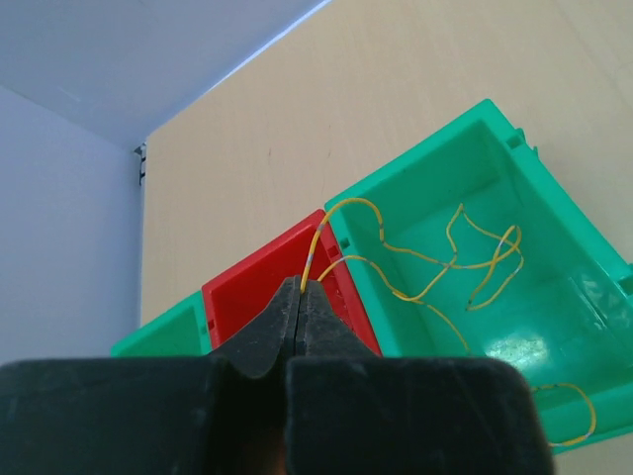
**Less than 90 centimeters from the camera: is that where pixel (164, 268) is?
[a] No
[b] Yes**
[b] Yes

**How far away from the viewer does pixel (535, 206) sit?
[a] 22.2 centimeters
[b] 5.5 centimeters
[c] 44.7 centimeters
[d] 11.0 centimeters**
[a] 22.2 centimeters

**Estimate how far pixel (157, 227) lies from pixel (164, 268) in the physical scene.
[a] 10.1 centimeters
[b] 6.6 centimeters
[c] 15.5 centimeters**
[b] 6.6 centimeters

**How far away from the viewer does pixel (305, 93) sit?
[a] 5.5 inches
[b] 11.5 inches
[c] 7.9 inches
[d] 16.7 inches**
[d] 16.7 inches

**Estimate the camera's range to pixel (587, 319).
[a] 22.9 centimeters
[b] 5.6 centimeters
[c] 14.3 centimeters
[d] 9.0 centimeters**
[a] 22.9 centimeters

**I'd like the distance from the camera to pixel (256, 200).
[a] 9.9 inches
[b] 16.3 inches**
[b] 16.3 inches

